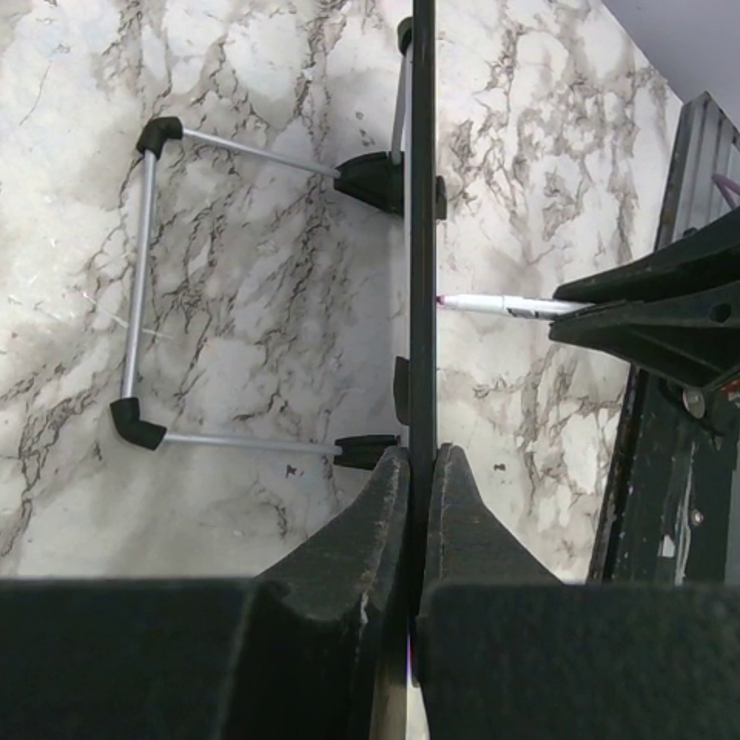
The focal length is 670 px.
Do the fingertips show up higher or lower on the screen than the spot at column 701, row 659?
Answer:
The fingertips are higher in the picture.
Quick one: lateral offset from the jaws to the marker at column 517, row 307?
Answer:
I'd say 1.4 inches right.
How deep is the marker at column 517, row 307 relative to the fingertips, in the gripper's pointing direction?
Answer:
Around 5.7 inches forward.
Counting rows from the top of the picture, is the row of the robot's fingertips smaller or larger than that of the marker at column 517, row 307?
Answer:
The row number is larger for the robot's fingertips.
